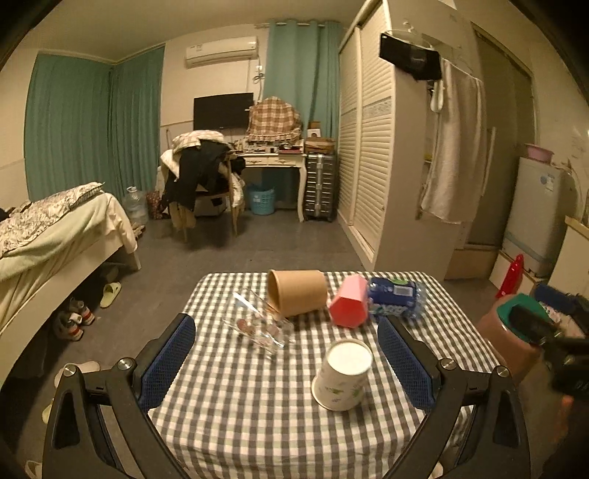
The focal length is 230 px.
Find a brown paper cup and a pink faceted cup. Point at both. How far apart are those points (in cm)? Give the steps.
Brown paper cup: pixel (298, 296), depth ≈ 35.6 cm
Pink faceted cup: pixel (349, 306), depth ≈ 35.1 cm
Offset in the image plane ≈ 8.5 cm
Depth offset = 35.6 - 35.1 = 0.5 cm
Distance = √(offset in the image plane² + depth offset²) = √(8.5² + 0.5²) = 8.5 cm
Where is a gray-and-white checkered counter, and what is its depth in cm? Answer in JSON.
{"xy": [257, 423], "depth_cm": 21.4}
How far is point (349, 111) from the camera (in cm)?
179.7
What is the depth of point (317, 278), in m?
0.380
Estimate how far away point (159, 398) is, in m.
0.063
